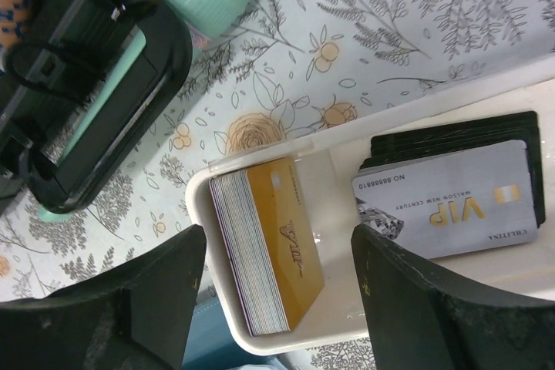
I need to center on the white tray at 549,269. Shift left or right? right
